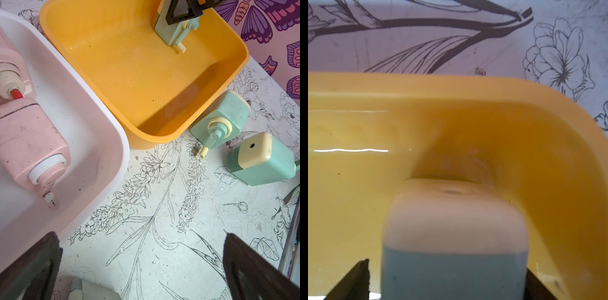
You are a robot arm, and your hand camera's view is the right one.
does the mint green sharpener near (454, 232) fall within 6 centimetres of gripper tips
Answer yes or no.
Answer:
Yes
